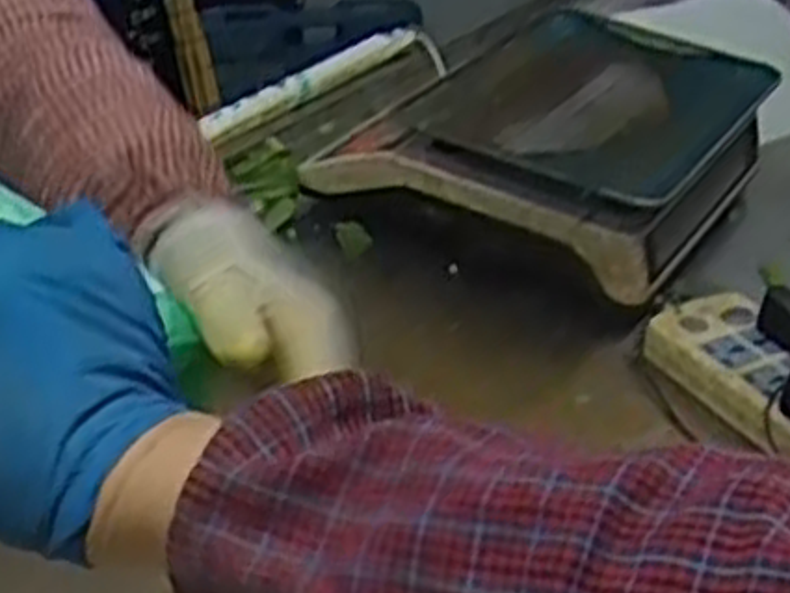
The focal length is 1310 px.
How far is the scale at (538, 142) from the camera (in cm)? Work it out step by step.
Endpoints: (299, 178), (778, 75)
Physical span ≈ 42.1 cm
Apparent span = √((778 − 299)² + (178 − 75)²) = 490 px
Depth = focal length × physical span / apparent span = 1310 × 42.1 / 490 = 112.6 cm
